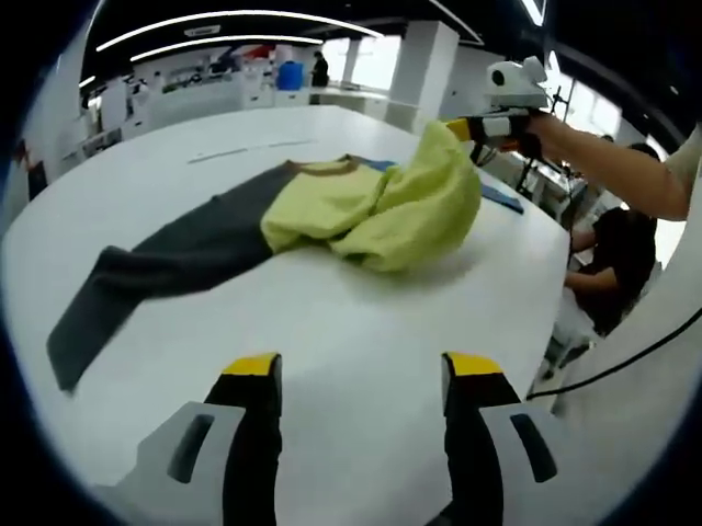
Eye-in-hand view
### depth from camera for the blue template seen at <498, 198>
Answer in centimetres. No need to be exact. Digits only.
44

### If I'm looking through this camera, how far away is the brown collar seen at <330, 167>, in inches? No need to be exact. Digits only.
14

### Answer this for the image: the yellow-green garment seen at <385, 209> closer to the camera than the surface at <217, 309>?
No

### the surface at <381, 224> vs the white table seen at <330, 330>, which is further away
surface at <381, 224>

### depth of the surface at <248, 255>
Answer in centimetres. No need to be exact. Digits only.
19

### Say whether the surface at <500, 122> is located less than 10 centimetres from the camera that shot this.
No

